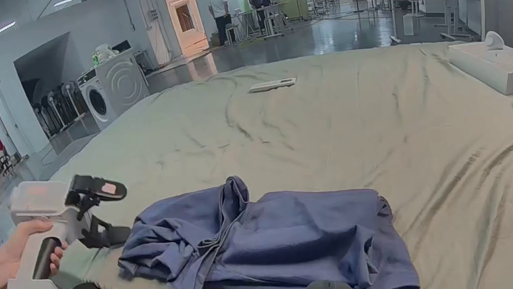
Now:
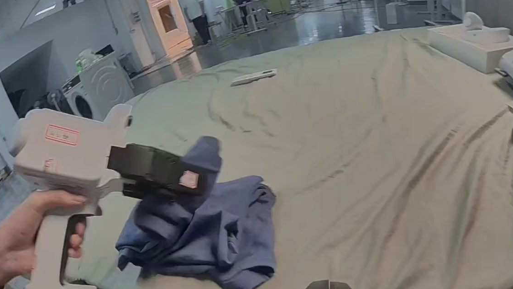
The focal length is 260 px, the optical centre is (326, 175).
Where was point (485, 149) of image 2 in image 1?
[506, 176]
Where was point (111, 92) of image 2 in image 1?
[126, 88]
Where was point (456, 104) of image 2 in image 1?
[477, 126]
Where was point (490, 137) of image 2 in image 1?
[511, 164]
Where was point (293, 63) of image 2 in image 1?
[312, 73]
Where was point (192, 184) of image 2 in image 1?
moved
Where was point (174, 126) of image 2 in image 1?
[190, 131]
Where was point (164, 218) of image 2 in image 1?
moved
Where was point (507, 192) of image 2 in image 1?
out of view
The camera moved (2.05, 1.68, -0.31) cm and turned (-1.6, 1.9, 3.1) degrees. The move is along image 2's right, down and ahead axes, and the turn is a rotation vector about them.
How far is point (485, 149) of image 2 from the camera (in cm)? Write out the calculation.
In image 1: (506, 176)
Lens distortion: too large to triangulate
Depth ≈ 36.0 cm
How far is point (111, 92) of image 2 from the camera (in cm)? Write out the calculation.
In image 1: (126, 88)
Lens distortion: too large to triangulate
Depth ≈ 212.6 cm
